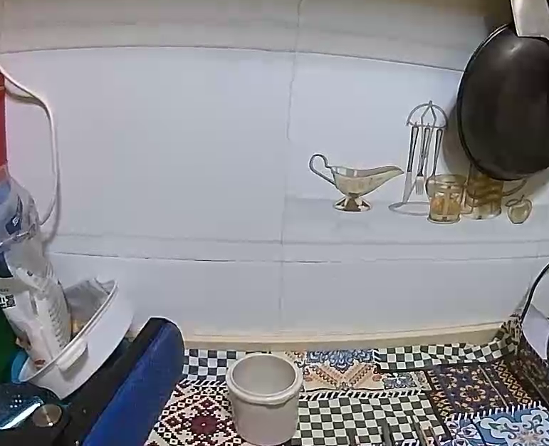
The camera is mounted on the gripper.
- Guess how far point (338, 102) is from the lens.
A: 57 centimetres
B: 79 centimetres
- A
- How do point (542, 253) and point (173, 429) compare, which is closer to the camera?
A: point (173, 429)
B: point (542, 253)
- A
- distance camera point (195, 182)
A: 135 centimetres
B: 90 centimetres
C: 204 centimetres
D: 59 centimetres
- D
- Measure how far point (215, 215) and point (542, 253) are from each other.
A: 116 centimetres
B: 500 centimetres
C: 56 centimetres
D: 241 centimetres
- C
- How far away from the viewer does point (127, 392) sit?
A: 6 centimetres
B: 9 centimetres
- B
